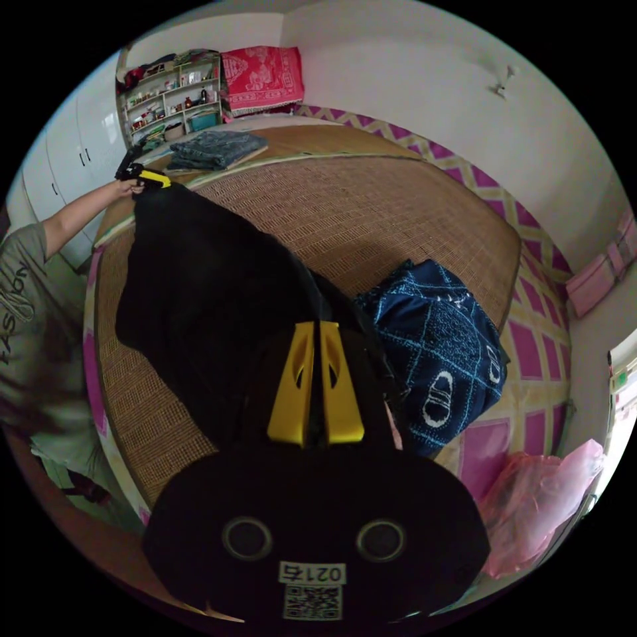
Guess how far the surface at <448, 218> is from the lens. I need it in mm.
around 644 mm

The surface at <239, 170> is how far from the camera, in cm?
around 64 cm

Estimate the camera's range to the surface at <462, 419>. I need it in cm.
around 24 cm

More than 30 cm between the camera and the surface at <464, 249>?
yep

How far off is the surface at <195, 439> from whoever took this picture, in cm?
around 25 cm

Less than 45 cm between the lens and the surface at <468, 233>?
nope

